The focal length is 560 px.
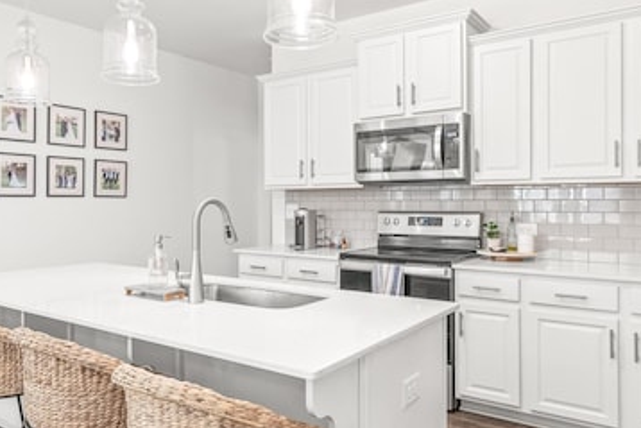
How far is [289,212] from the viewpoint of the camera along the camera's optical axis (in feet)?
16.0

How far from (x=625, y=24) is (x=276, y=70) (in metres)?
2.71

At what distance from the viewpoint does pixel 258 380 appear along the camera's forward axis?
167 centimetres

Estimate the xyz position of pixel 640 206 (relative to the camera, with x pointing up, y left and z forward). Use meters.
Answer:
(0.04, -1.86, 3.43)

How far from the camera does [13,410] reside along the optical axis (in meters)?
2.60

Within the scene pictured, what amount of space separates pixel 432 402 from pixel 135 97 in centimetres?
407

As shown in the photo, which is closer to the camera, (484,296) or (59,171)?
(484,296)

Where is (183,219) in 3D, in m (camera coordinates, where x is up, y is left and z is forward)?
(-0.05, 1.40, 5.55)

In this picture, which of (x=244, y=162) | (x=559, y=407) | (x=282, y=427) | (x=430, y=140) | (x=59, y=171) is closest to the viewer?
(x=282, y=427)

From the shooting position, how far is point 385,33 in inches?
150

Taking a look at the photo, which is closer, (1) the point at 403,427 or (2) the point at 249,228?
(1) the point at 403,427

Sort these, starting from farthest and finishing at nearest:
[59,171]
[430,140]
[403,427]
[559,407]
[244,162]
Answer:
[244,162] → [59,171] → [430,140] → [559,407] → [403,427]

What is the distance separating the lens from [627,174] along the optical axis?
10.5 feet

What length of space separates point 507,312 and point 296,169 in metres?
1.96

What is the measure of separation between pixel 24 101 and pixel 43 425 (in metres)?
1.60

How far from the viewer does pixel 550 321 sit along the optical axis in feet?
10.2

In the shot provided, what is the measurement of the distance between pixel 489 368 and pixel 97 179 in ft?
11.2

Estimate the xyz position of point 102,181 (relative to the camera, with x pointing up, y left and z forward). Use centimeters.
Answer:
(28, 190, 472)

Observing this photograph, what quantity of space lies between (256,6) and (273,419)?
11.9 feet

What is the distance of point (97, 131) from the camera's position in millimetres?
4663

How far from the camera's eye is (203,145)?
5831mm

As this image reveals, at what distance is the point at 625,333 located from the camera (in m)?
2.93

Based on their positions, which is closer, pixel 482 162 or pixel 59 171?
pixel 482 162
